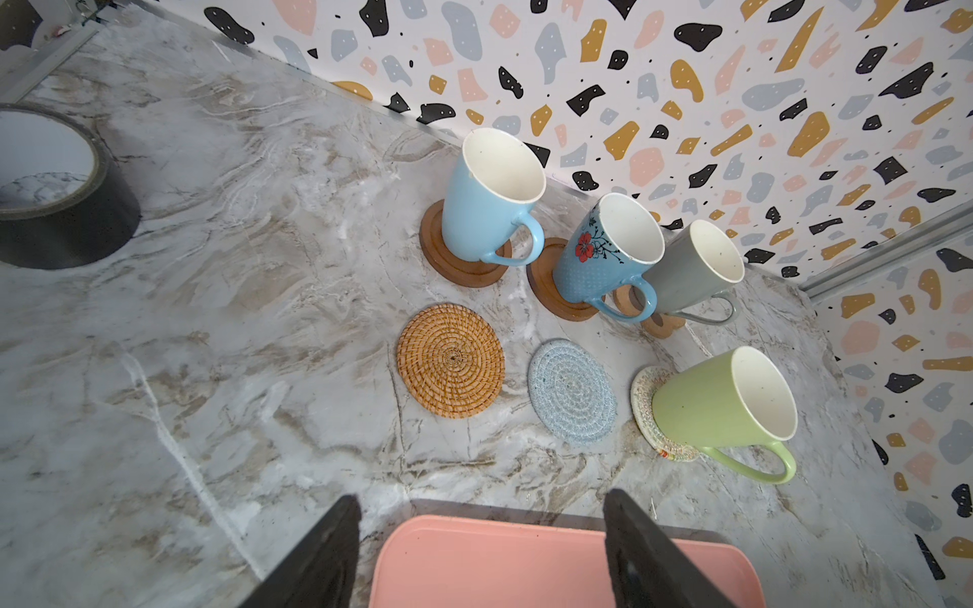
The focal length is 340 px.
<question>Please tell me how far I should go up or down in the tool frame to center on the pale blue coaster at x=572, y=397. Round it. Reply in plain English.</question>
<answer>You'd move 14 cm down.</answer>
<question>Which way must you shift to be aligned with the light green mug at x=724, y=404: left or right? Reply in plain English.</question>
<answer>It's right for the light green mug at x=724, y=404.</answer>
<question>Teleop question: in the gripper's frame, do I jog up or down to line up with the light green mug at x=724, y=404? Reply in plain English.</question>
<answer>Shift down.</answer>
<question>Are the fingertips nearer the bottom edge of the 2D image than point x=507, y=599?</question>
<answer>No.</answer>
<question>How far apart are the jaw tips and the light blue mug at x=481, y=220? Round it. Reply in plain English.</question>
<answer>It's 25 cm.</answer>
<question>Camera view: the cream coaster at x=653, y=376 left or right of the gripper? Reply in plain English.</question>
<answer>right</answer>
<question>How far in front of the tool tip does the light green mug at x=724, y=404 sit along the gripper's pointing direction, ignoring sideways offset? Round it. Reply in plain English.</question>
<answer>Roughly 18 cm ahead of the tips.</answer>
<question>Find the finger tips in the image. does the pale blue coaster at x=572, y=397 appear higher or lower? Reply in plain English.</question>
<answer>The pale blue coaster at x=572, y=397 is higher in the image.</answer>
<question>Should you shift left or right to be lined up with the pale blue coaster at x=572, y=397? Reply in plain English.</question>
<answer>I'm going with right.</answer>
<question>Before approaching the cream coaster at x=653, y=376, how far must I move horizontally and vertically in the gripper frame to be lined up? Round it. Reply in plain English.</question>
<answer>Shift 22 cm right and 16 cm down.</answer>
